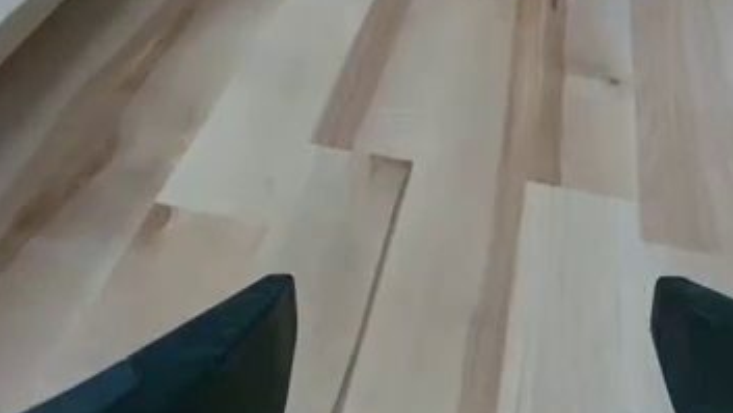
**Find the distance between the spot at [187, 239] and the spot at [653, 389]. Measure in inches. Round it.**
As the crow flies, the spot at [187, 239] to the spot at [653, 389] is 6 in.

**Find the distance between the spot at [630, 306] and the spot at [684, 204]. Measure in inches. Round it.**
As the crow flies, the spot at [630, 306] to the spot at [684, 204] is 2 in.

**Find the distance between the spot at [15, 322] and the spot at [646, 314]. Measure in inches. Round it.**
As the crow flies, the spot at [15, 322] to the spot at [646, 314] is 8 in.

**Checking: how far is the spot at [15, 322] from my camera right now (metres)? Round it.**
From the lens, the spot at [15, 322] is about 0.22 m away.

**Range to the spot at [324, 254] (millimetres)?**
The depth of the spot at [324, 254] is 232 mm.

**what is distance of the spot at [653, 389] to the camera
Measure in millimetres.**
Measured from the camera, the spot at [653, 389] is 197 mm away.

